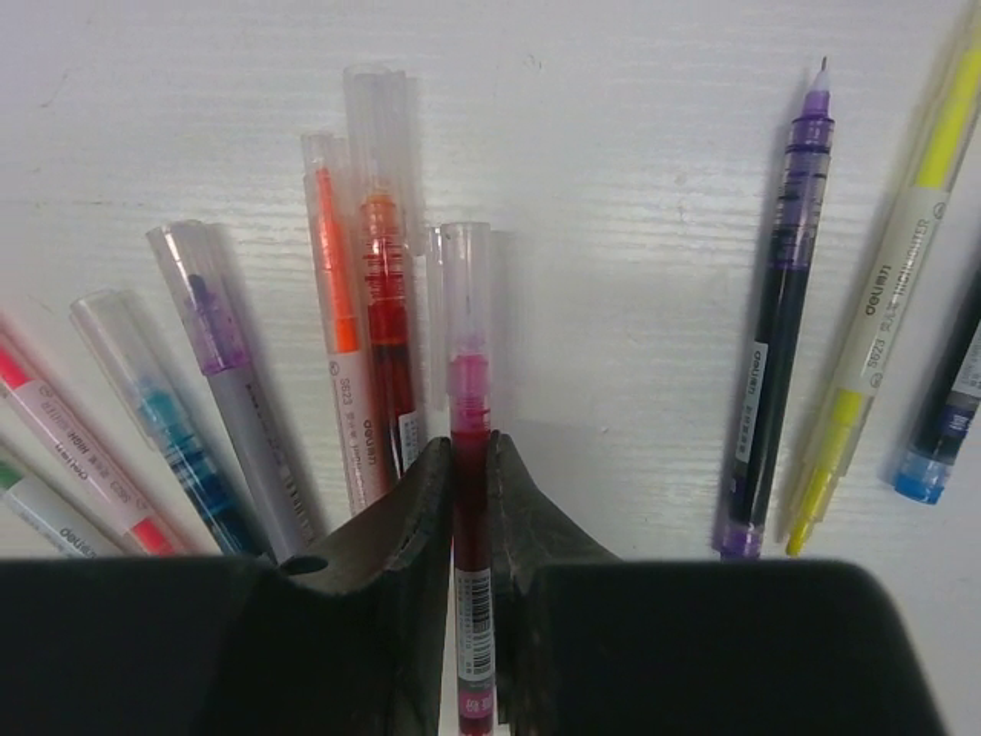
Operator: ok so the pink pen at pixel (32, 397) and the dark purple pen at pixel (808, 146), which one is further away from the camera in this shot
Robot: the pink pen
Operator: Let me know the length of the white label at pixel (917, 215).
Robot: 4.9 centimeters
Operator: Need depth of the white label at pixel (917, 215) from the camera.
Robot: 13.9 centimeters
